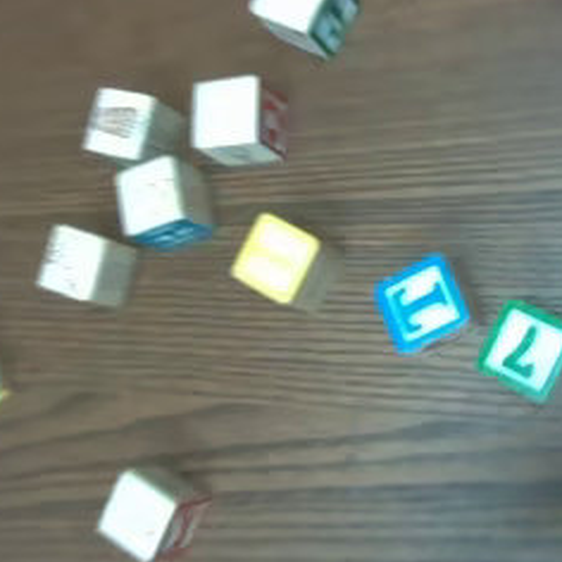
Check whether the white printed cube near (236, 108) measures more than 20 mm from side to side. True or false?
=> true
